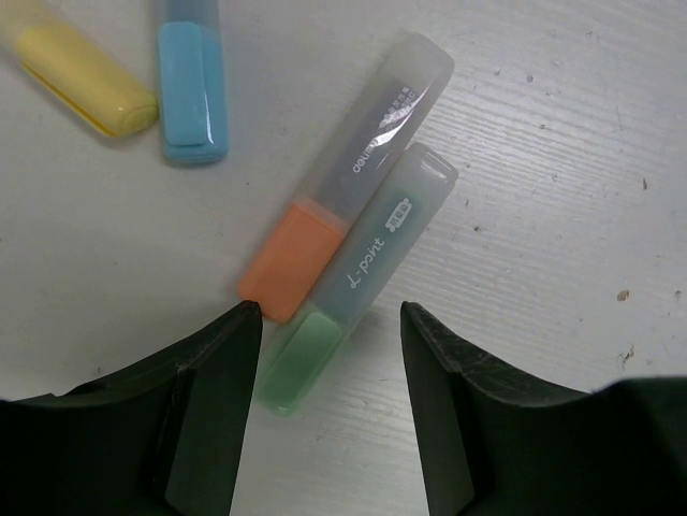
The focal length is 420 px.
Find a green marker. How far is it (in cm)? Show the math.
Location: (421, 182)
Opposite edges: (263, 404), (438, 157)
Span in pixels = √((438 − 263)² + (404 − 157)²) = 303 px
Real span ≈ 11.5 cm
Depth = focal length × real span ÷ span in pixels = 420 × 11.5 ÷ 303 = 15.9 cm
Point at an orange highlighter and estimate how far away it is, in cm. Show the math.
Location: (347, 174)
Opposite edges: (318, 158), (372, 195)
Span in pixels = √((372 − 318)² + (195 − 158)²) = 65 px
Real span ≈ 2.6 cm
Depth = focal length × real span ÷ span in pixels = 420 × 2.6 ÷ 65 = 16.8 cm
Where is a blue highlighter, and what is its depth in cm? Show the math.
Location: (189, 34)
Opposite edges: (159, 83), (224, 79)
Span in pixels = √((224 − 159)² + (83 − 79)²) = 65 px
Real span ≈ 2.2 cm
Depth = focal length × real span ÷ span in pixels = 420 × 2.2 ÷ 65 = 14.2 cm
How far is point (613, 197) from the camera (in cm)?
17.3
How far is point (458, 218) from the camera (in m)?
0.170
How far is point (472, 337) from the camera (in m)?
0.176
